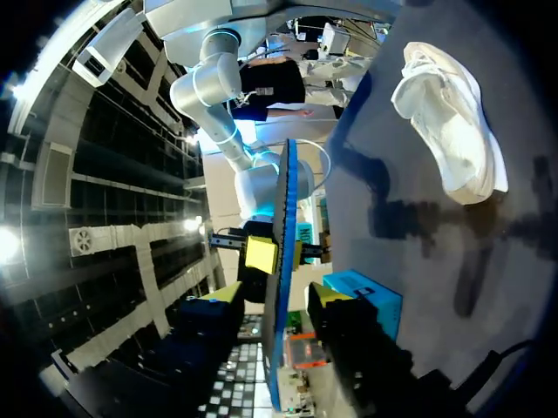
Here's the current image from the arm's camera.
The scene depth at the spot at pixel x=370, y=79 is 0.375 m.
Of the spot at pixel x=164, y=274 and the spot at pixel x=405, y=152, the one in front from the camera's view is the spot at pixel x=405, y=152.
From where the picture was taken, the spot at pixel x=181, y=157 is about 6.095 m away.
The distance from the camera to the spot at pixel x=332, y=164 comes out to 0.871 m.
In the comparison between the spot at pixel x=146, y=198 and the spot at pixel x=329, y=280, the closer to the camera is the spot at pixel x=329, y=280.
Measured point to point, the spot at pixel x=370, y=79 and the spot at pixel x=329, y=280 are 0.698 m apart.
